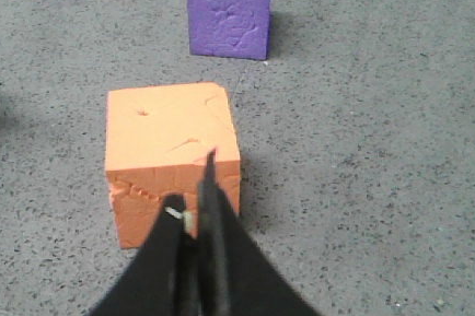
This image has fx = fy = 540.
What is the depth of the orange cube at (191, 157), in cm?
25.2
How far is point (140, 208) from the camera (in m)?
0.263
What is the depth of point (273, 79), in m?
0.391
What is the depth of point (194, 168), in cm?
25.0
